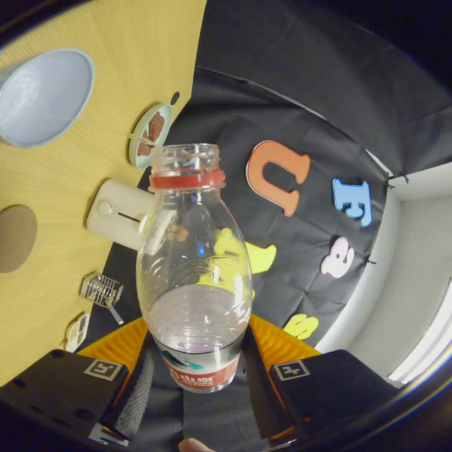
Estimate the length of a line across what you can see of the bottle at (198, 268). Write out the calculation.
Real size ≈ 5.3 cm
Edge pixels: (136, 272), (249, 265)
Size in pixels = √((249 - 136)² + (272 - 265)²) = 113 px
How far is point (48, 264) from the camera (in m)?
0.35
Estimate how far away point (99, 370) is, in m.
0.06
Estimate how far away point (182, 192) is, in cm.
8.4
